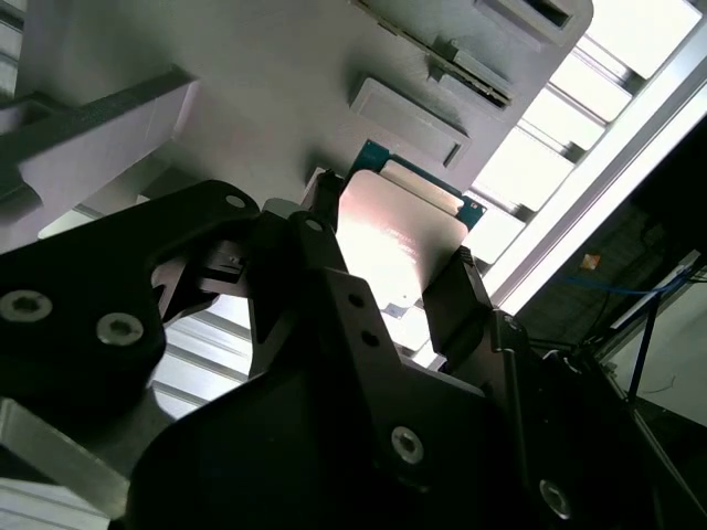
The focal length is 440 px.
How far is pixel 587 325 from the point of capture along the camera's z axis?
1291mm

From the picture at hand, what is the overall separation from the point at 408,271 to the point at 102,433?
10.8cm

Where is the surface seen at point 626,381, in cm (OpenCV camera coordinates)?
(78.2, 34.1, 123.2)

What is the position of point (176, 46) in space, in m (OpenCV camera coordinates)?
(-0.079, -0.097, 0.195)

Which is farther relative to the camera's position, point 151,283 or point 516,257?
point 516,257

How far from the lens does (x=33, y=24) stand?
7.54 inches

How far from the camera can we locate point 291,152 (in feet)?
0.725

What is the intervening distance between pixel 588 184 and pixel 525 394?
0.601ft

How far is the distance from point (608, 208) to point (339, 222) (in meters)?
0.173

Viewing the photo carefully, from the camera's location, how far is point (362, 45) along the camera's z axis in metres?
0.194

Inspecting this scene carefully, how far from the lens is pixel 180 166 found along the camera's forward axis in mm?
225

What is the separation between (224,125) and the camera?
214 millimetres

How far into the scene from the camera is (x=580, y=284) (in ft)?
4.014

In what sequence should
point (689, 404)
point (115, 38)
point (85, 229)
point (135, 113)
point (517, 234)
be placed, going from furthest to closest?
point (689, 404) → point (517, 234) → point (115, 38) → point (135, 113) → point (85, 229)

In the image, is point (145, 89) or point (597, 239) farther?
point (597, 239)

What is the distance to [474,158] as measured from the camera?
0.219 meters

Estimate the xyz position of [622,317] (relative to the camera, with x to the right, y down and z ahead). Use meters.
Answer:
(0.626, 0.129, 1.004)

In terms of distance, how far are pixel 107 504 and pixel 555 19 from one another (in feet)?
0.670

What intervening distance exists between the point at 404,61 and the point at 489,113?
0.148ft

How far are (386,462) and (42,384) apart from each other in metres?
0.048

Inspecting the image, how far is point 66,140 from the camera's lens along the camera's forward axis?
11.7 cm

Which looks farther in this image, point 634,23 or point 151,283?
point 634,23

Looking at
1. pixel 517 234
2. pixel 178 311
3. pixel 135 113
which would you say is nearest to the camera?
pixel 178 311
